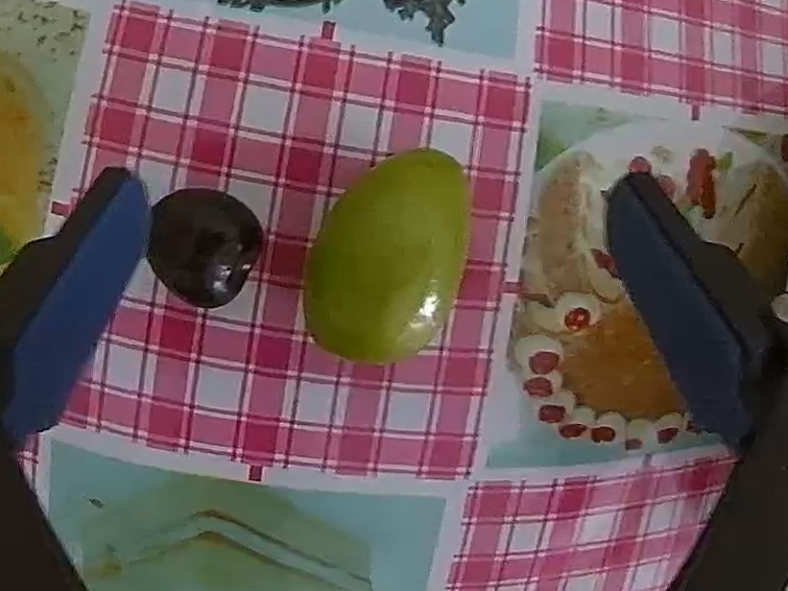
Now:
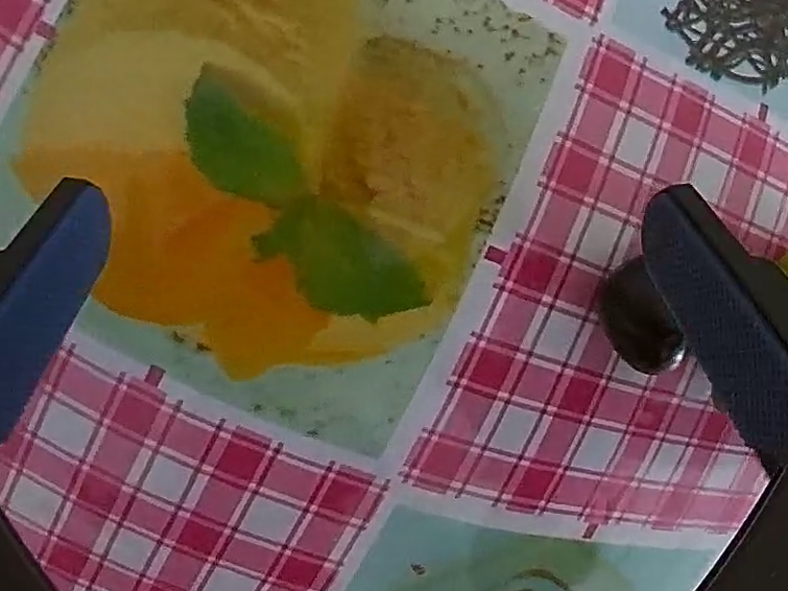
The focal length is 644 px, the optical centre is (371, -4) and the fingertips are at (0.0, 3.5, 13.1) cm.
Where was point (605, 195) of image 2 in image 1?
[149, 143]
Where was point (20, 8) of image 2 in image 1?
out of view
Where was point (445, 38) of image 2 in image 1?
out of view
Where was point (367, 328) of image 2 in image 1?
out of view
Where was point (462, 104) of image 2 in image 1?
[10, 88]
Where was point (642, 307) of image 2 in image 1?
[169, 244]
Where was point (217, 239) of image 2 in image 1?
out of view
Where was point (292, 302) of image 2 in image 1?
out of view
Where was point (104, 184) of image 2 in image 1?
out of view
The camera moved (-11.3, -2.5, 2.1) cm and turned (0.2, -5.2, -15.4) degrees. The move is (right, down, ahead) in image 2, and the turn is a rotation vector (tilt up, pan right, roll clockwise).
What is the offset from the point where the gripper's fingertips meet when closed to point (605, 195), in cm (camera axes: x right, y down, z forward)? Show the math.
In image 1: (149, 143)
Lens distortion: too large to triangulate
Estimated depth ≈ 14.9 cm
Right of the camera ≈ 5.9 cm
Down from the camera ≈ 5.0 cm
Offset = (right, down, depth) - fingertips = (5.9, 5.0, 14.9) - (0.0, 3.5, 13.1) = (5.9, 1.5, 1.8) cm
Is that point where the fingertips would close? no
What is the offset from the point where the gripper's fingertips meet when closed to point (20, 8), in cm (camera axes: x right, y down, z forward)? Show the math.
In image 1: out of view, so can't triangulate
Estimated depth ≈ 13.9 cm
Right of the camera ≈ -8.5 cm
Down from the camera ≈ 0.3 cm
Offset = (right, down, depth) - fingertips = (-8.5, 0.3, 13.9) - (0.0, 3.5, 13.1) = (-8.5, -3.2, 0.8) cm
Is that point where the fingertips would close? no
